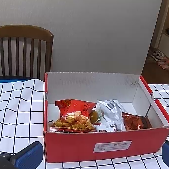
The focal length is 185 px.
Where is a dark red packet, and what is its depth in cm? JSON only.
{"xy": [134, 123], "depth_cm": 44.5}
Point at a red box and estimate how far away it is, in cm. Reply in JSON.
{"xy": [105, 146], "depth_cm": 37.4}
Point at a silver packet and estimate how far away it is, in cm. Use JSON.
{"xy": [111, 110], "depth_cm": 50.8}
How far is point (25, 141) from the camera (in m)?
0.410
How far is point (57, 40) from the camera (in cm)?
116.4
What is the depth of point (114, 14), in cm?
116.8
